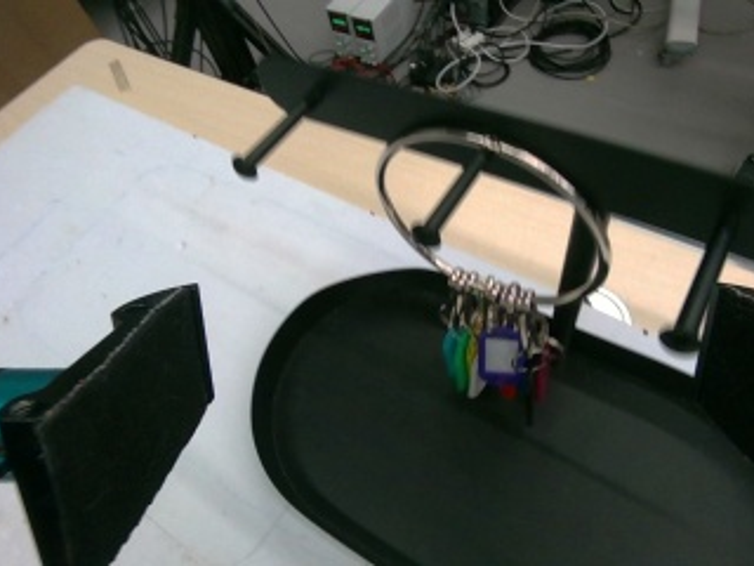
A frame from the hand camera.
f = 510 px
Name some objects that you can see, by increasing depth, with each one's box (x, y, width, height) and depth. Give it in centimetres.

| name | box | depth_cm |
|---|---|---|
| colorful key tag | [478, 325, 47, 62] | 24.1 |
| colorful key tag | [467, 333, 18, 66] | 26.6 |
| coiled black cable | [528, 14, 85, 66] | 140.0 |
| coiled black cable | [471, 45, 40, 42] | 145.7 |

